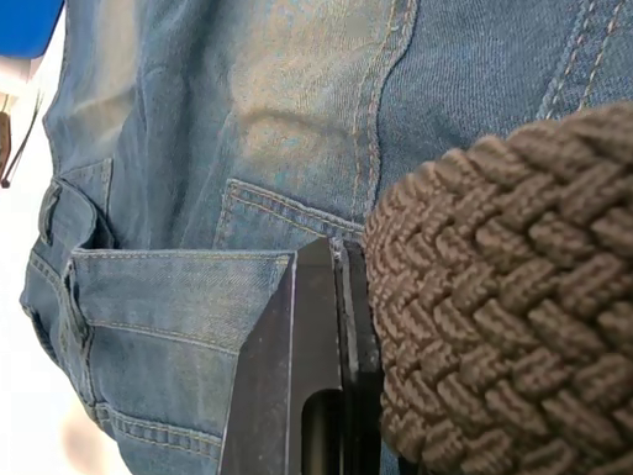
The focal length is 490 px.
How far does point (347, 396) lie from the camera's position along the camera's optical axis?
60mm

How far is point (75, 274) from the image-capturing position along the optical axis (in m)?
0.275

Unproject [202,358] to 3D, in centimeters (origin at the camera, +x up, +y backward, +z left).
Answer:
(-5.3, -21.1, 5.0)

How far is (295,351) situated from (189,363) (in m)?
0.170

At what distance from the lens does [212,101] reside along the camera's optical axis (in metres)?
0.256

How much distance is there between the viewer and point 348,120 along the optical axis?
17.6 cm

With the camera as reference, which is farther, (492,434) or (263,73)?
(263,73)

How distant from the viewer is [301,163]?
0.612 feet

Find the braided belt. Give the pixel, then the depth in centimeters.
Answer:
(536, 330), 5.5 centimeters

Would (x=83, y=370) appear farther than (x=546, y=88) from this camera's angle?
Yes

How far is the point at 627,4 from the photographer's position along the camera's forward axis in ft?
0.379

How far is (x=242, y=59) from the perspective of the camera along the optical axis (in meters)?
0.233

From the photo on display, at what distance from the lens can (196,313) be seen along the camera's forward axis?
21.5cm

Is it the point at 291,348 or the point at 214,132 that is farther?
the point at 214,132

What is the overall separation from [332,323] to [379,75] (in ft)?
0.402

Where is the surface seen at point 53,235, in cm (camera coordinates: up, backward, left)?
(0.2, -38.7, 20.9)

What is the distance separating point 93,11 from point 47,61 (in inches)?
7.67

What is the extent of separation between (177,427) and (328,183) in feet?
0.452
